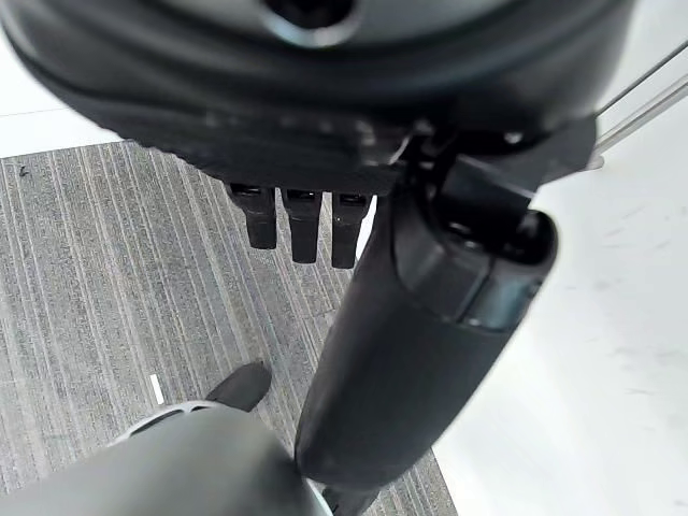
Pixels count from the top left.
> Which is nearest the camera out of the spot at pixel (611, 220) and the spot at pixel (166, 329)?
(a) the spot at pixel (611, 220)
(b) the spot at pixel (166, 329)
a
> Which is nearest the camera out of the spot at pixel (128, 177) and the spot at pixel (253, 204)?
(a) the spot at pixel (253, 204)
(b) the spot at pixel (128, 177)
a
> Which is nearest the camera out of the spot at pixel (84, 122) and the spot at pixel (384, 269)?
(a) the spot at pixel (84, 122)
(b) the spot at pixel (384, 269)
b
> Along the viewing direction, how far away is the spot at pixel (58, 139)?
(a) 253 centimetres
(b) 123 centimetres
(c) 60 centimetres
c
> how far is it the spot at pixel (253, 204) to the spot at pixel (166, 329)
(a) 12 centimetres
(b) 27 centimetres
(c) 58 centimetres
c
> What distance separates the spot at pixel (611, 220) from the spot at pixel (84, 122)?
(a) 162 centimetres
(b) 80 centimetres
b
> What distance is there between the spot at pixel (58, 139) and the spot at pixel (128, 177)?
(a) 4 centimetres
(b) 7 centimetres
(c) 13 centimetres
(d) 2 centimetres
c
